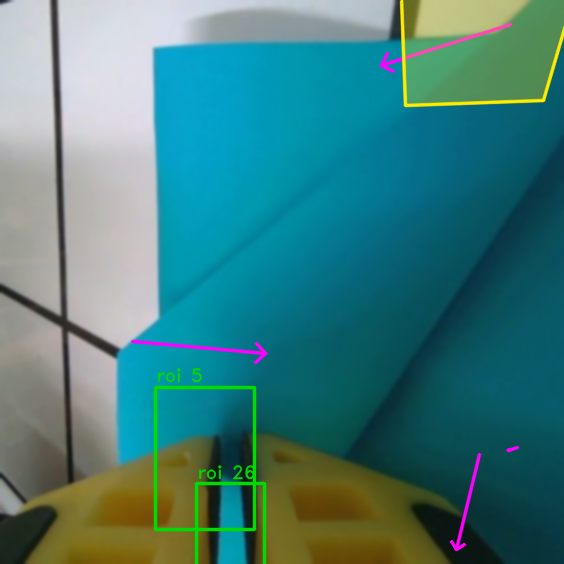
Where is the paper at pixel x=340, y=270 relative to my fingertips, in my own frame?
right: 0.6 inches, up: 1.7 inches, back: 0.2 inches
